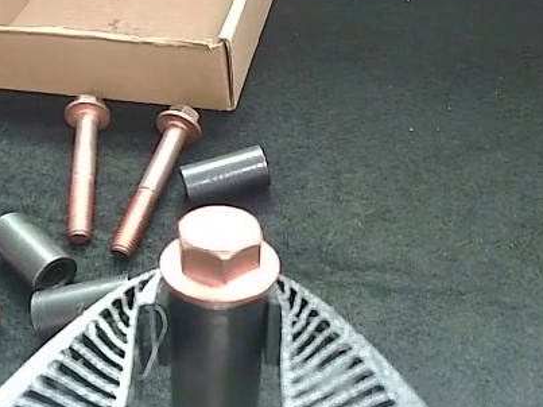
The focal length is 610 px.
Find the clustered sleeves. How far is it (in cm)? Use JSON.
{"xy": [34, 252], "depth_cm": 23.7}
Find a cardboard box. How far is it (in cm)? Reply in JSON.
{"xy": [81, 58], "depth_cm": 28.8}
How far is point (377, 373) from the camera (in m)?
0.095
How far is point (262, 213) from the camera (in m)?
0.261
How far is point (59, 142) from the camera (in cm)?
30.0
